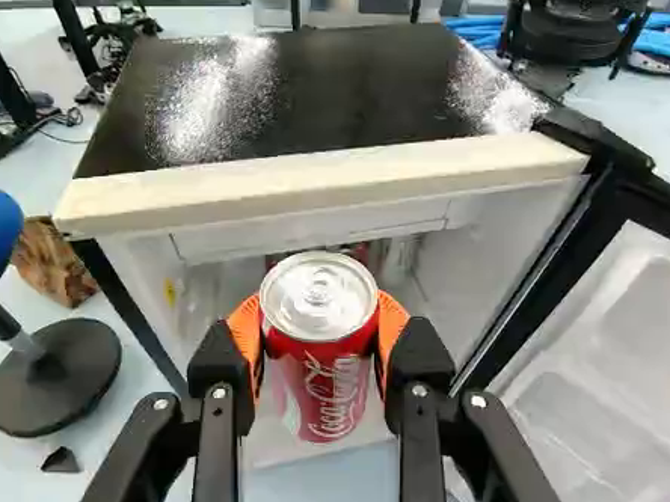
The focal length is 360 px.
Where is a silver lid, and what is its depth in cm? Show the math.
Pixel: (320, 296)
Opposite edges: (260, 296), (376, 296)
Span in the image = 376 - 260 = 116 px
Real span ~ 5.5 cm
Depth = focal length * real span / span in the image = 360 * 5.5 / 116 = 17.1 cm
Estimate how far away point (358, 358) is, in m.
0.169
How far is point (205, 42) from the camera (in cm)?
50.7
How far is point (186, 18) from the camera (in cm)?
320.7
